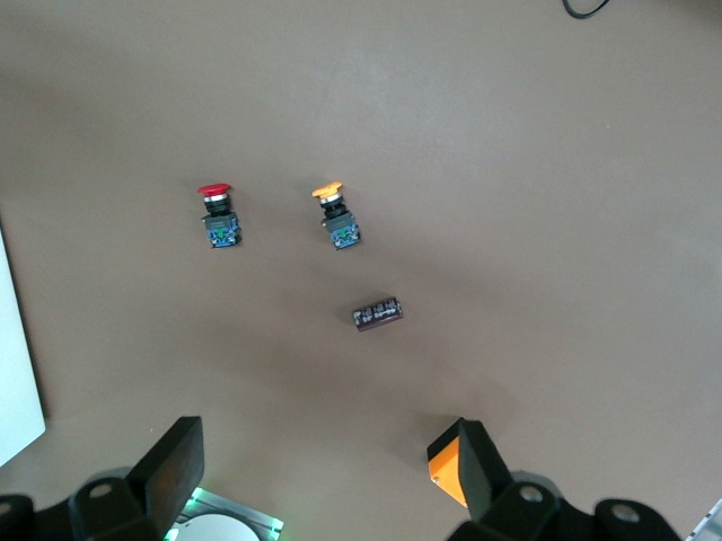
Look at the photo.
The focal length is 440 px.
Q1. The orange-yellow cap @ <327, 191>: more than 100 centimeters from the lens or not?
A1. No

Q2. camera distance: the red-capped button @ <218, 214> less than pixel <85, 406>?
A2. Yes

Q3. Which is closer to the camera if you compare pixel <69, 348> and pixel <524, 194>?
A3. Pixel <524, 194>

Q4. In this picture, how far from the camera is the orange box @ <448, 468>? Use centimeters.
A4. 57.9 centimeters

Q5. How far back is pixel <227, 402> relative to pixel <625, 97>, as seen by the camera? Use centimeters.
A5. 12.9 centimeters

